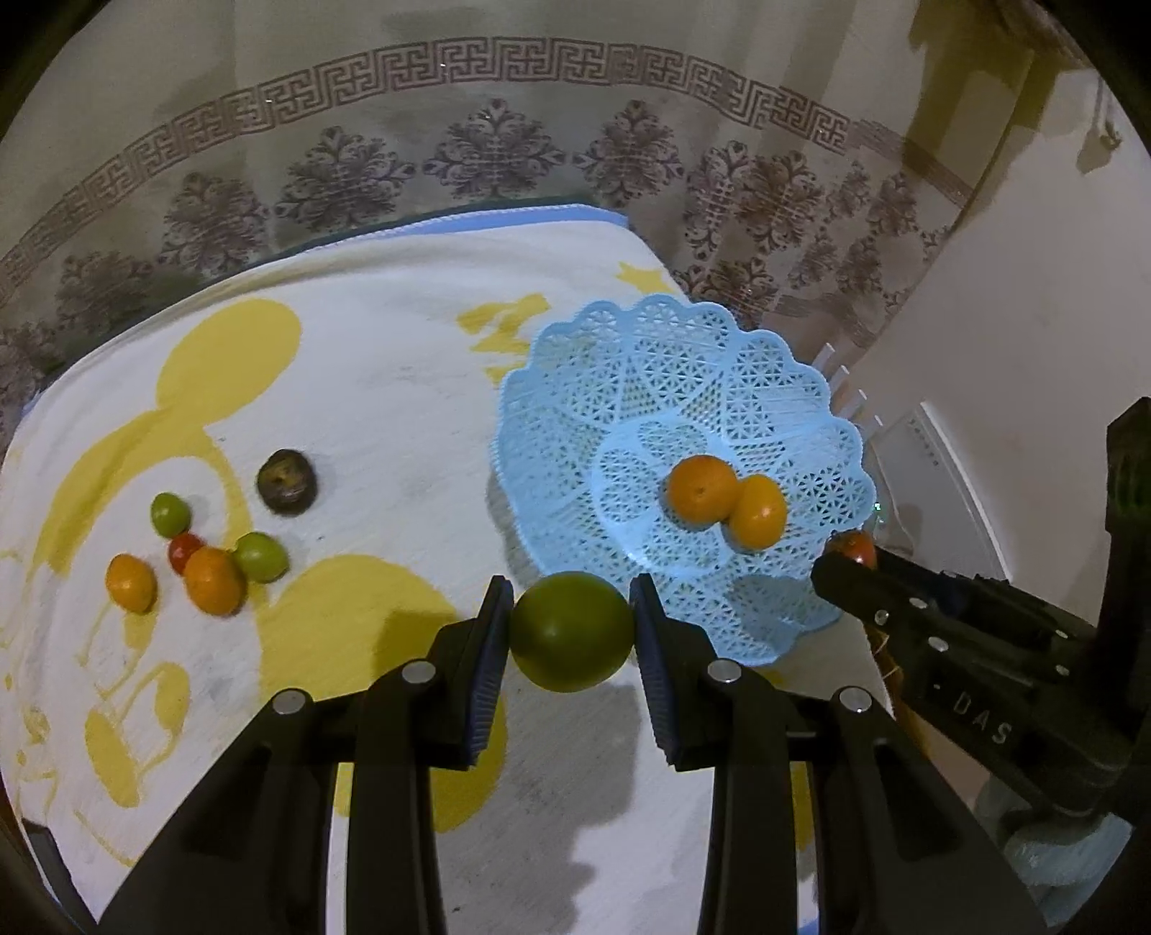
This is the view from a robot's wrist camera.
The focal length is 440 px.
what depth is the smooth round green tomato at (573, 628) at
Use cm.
10.1 cm.

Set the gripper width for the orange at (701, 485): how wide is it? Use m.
0.040 m.

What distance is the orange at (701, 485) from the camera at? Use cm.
22.6 cm.

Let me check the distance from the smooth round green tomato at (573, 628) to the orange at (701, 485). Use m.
0.145 m.

